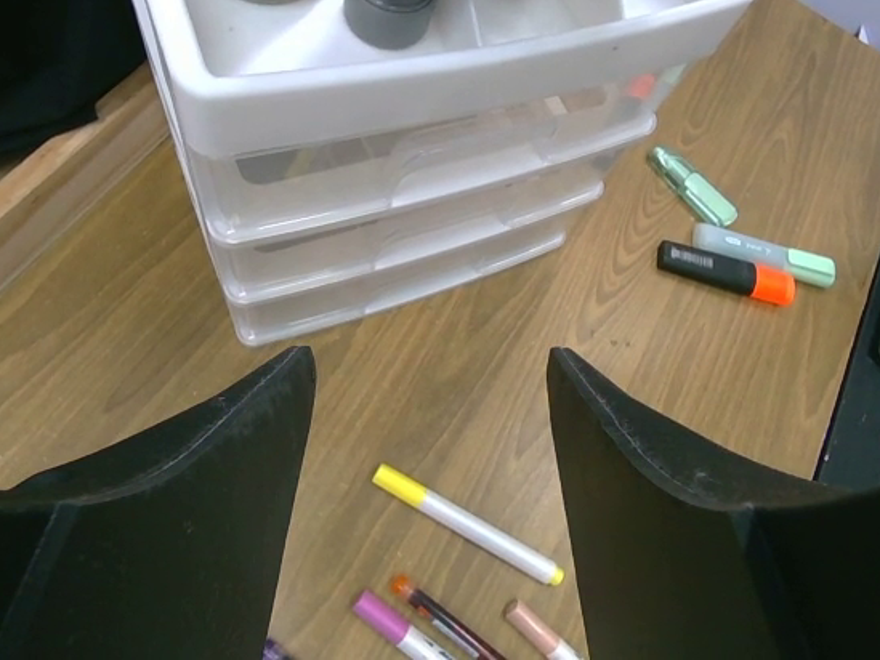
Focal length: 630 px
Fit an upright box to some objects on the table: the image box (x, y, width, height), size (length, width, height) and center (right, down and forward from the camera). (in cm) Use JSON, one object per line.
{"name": "black and orange highlighter", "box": [657, 240, 138, 66], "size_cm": [10.7, 2.5, 1.8], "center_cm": [21.4, -4.0, 46.4]}
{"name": "green highlighter", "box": [692, 223, 145, 65], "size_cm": [11.4, 2.1, 1.9], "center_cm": [25.0, -5.6, 47.6]}

